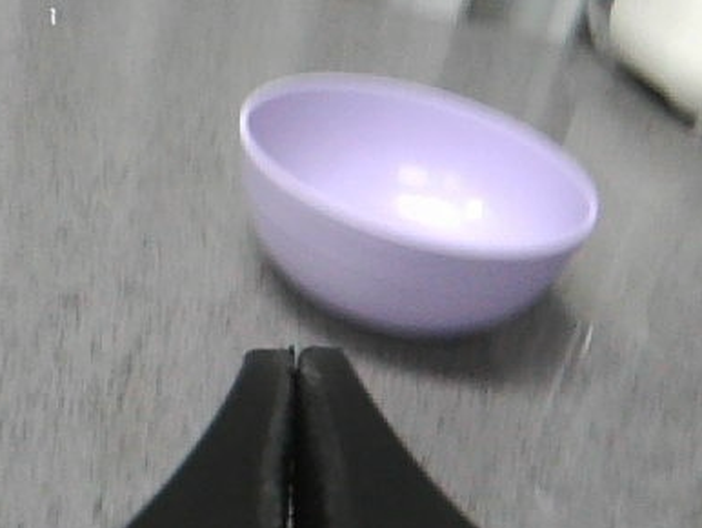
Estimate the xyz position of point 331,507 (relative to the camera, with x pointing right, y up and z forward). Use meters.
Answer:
(-0.002, -0.021, 0.082)

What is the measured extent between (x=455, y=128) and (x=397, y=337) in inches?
4.33

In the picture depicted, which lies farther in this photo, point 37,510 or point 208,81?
point 208,81

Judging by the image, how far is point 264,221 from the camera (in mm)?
316

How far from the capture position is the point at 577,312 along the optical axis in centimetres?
38.6

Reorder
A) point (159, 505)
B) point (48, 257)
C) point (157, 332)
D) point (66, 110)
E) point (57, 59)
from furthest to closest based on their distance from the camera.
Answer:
point (57, 59) → point (66, 110) → point (48, 257) → point (157, 332) → point (159, 505)

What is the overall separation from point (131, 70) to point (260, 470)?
45.5 centimetres

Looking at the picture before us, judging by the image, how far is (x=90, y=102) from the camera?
454mm

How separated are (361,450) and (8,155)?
339 millimetres

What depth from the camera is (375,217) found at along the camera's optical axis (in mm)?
389

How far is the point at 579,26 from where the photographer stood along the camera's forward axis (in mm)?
827

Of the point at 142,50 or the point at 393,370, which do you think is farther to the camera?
the point at 142,50

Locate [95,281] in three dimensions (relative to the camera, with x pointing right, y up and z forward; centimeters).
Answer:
(-9.2, -0.6, 32.3)

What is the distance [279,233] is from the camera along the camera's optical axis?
310 millimetres

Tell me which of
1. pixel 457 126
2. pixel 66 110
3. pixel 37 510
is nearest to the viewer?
pixel 37 510

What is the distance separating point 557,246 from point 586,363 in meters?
0.073

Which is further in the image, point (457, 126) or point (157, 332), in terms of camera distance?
point (457, 126)

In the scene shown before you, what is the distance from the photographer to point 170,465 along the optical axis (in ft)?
0.845

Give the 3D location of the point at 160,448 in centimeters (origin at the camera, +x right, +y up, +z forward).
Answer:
(-5.5, -5.3, 26.2)

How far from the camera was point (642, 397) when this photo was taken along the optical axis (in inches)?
13.51

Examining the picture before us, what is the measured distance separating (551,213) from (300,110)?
4.37 inches

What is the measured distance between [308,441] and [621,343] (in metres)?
0.299

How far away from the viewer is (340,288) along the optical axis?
305mm
